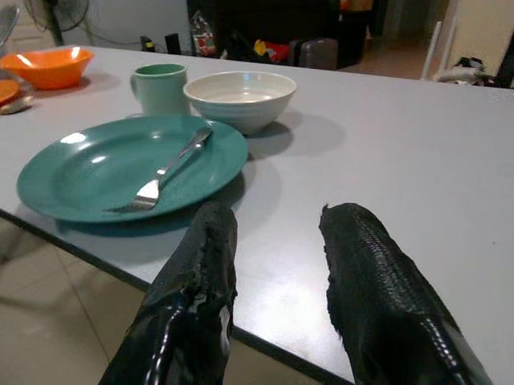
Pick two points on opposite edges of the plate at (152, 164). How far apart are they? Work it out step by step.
Real span ≈ 22.1 cm
Edge pixels: (18, 195), (246, 144)
Span in the image = √((246 - 18)² + (195 - 144)²) = 234 px
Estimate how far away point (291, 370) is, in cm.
19.3
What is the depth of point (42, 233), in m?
0.29
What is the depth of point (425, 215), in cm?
29.5
